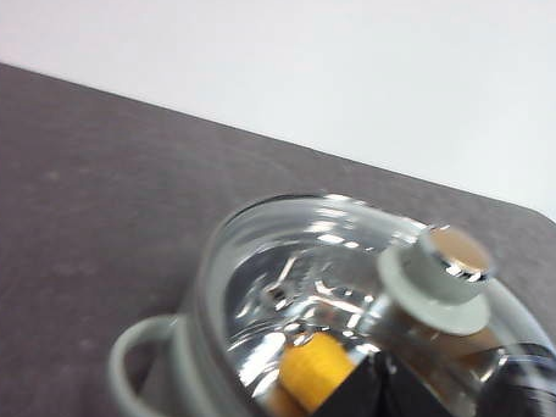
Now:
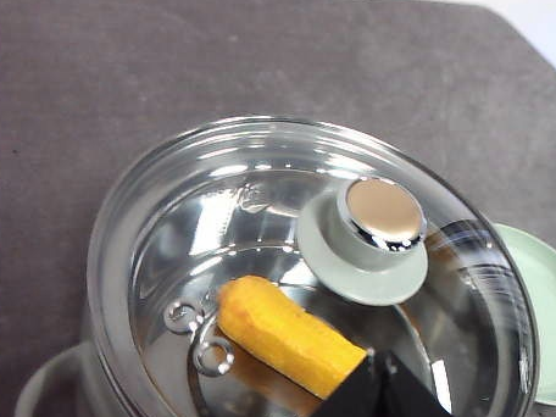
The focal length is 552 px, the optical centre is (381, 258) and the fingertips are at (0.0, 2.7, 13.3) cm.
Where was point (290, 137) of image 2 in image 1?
[373, 226]
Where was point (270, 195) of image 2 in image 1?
[346, 270]
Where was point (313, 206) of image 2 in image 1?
[396, 251]
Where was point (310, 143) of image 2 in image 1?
[387, 234]
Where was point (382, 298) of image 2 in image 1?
[446, 325]
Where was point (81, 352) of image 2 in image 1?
[177, 323]
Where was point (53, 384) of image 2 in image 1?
[147, 340]
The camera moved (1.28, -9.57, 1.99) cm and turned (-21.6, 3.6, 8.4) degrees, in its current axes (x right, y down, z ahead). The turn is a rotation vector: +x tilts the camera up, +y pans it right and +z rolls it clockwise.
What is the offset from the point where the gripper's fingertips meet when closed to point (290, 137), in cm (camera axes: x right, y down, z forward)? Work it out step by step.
Match in image 1: (373, 226)
Lens distortion: small
Without the rotation = (373, 226) rotated by (21.6, -3.6, -8.4) degrees = (314, 6)
Parallax in y = 6 − 137 = -131 px
Pixels from centre = 6 − 258 = -252 px
Depth = (focal length × move down − pixels from centre × move ahead) ÷ parallax = (552 × (-9.57) − (-252) × 1.99) ÷ (-131) = (-5282.64 − (-501.48)) ÷ (-131) = -4781.16 ÷ (-131) = 36.5 cm
Right of the camera = (x − centre x) × depth ÷ focal length = (290 − 381) × 36.5 ÷ 552 = -6.0 cm
Down from the camera = (y − centre y) × depth ÷ focal length = (137 − 258) × 36.5 ÷ 552 = -8.0 cm
From the fingertips = (right, down, depth) − fingertips = (-6.0, -8.0, 36.5) − (0.0, 2.7, 13.3) = (-6.0, -10.7, 23.2) cm
Between the fingers? no
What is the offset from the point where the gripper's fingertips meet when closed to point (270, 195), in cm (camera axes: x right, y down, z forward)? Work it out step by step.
Match in image 1: (346, 270)
Lens distortion: small
Without the rotation = (346, 270) rotated by (21.6, -3.6, -8.4) degrees = (293, 62)
Parallax in y = 62 − 195 = -133 px
Pixels from centre = 62 − 258 = -196 px
Depth = (focal length × move down − pixels from centre × move ahead) ÷ parallax = (552 × (-9.57) − (-196) × 1.99) ÷ (-133) = (-5282.64 − (-390.04)) ÷ (-133) = -4892.6 ÷ (-133) = 36.8 cm
Right of the camera = (x − centre x) × depth ÷ focal length = (270 − 381) × 36.8 ÷ 552 = -7.4 cm
Down from the camera = (y − centre y) × depth ÷ focal length = (195 − 258) × 36.8 ÷ 552 = -4.2 cm
From the fingertips = (right, down, depth) − fingertips = (-7.4, -4.2, 36.8) − (0.0, 2.7, 13.3) = (-7.4, -6.9, 23.5) cm
Between the fingers? no
